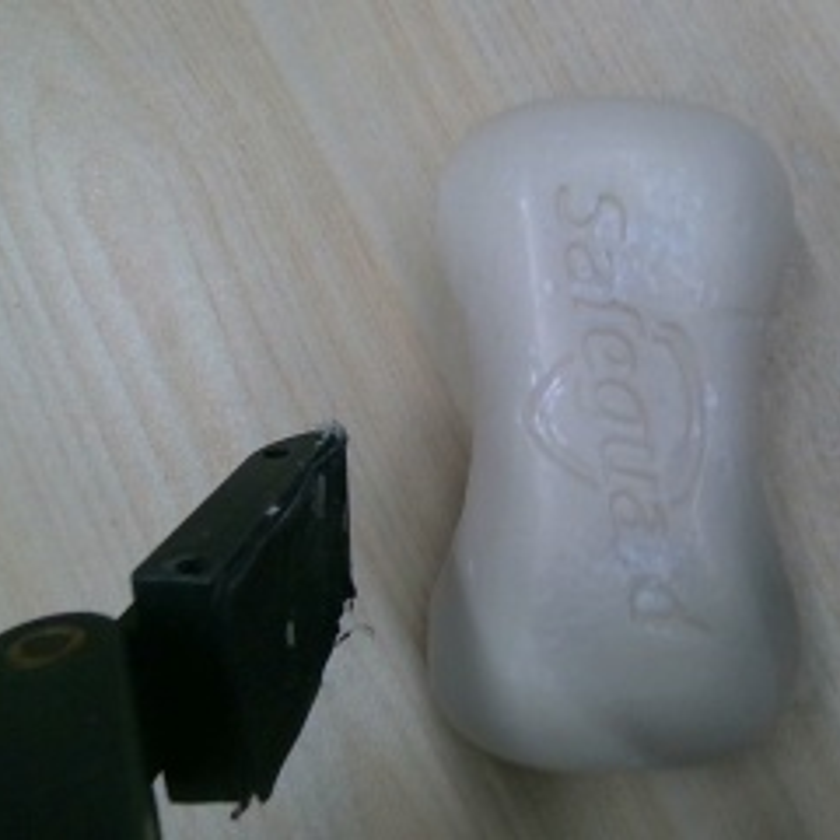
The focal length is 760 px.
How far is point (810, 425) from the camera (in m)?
0.127
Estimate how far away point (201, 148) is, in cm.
12.7
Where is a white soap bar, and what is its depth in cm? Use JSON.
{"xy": [621, 435], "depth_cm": 9.4}
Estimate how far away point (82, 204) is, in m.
0.126
